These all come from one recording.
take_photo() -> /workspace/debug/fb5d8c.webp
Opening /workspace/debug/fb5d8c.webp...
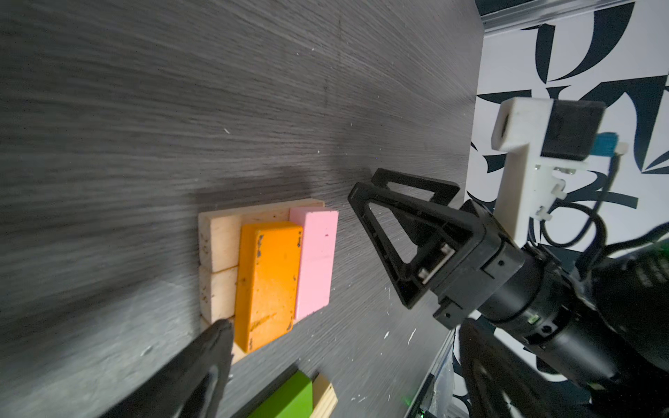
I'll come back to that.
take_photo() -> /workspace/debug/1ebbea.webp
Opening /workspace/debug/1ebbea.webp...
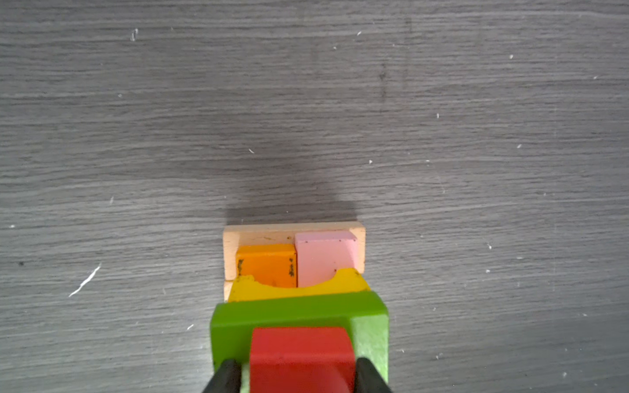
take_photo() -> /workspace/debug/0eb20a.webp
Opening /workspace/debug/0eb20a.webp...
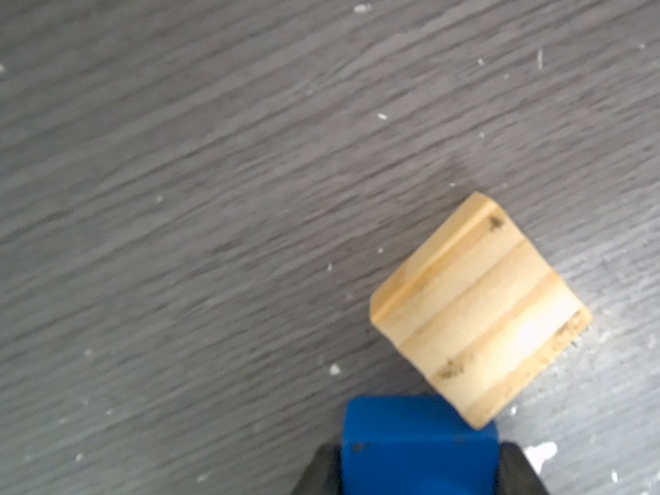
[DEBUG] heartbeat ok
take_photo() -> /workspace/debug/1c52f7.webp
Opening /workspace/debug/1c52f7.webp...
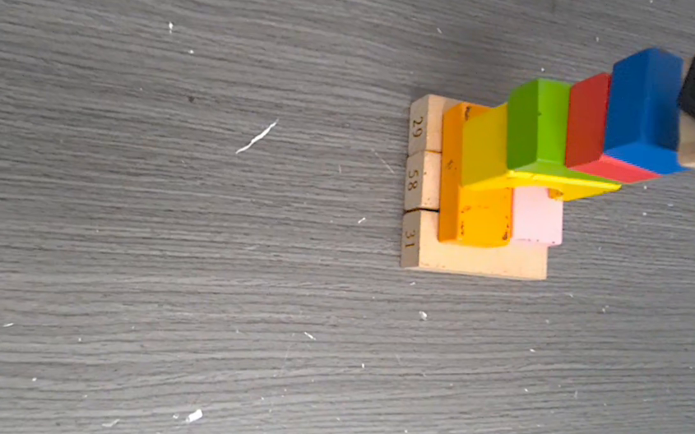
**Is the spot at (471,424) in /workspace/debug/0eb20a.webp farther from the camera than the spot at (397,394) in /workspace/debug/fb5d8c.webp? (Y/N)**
N

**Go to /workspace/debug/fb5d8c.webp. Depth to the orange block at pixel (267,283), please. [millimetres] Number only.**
116

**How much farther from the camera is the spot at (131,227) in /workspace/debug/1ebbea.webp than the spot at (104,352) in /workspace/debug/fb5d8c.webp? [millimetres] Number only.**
58

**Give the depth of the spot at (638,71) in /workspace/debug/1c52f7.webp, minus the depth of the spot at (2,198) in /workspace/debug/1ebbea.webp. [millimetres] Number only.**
73

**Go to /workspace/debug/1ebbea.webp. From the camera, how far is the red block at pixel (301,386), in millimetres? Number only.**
80

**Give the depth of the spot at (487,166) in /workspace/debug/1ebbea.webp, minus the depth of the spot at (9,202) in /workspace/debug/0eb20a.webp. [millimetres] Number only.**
83

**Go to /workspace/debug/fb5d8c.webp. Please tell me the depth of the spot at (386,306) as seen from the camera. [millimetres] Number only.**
302

